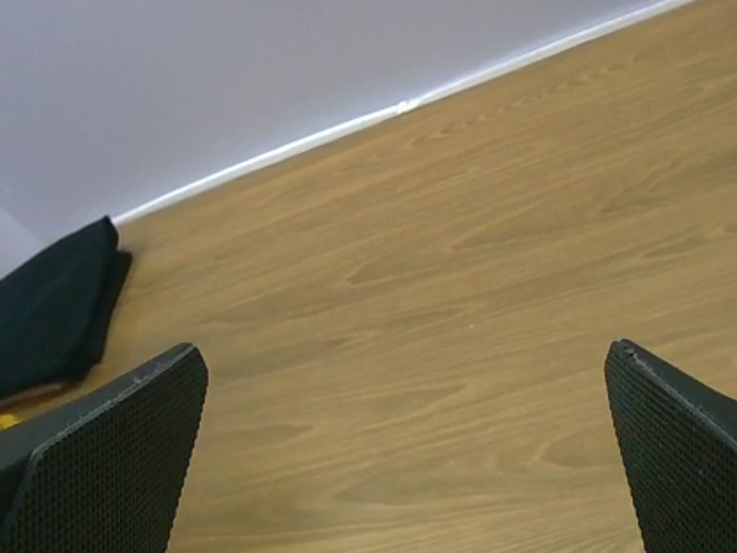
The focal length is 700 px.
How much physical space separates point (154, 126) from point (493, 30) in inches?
17.46

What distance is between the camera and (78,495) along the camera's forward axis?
0.101m

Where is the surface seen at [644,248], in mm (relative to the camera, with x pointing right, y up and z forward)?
(205, 21, 499)

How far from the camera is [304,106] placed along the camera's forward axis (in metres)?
0.844

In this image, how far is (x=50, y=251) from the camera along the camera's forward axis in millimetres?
915

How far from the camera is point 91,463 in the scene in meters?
0.104

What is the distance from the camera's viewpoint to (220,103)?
0.857 metres

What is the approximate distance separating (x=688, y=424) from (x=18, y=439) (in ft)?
0.310

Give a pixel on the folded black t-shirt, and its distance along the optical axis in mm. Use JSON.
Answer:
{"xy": [37, 311], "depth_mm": 853}

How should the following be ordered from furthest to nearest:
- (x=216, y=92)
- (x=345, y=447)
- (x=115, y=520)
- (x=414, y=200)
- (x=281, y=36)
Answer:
(x=216, y=92)
(x=281, y=36)
(x=414, y=200)
(x=345, y=447)
(x=115, y=520)

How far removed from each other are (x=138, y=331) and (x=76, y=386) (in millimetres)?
89

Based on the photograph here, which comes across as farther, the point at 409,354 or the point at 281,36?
the point at 281,36

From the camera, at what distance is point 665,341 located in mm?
444

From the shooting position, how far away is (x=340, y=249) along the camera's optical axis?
0.696 m

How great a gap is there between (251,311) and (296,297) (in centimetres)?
5.5

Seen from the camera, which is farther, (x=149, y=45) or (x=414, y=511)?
(x=149, y=45)

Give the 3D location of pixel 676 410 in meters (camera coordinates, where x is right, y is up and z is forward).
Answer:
(0.048, -0.021, 0.104)

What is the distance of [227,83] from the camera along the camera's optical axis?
32.76 inches
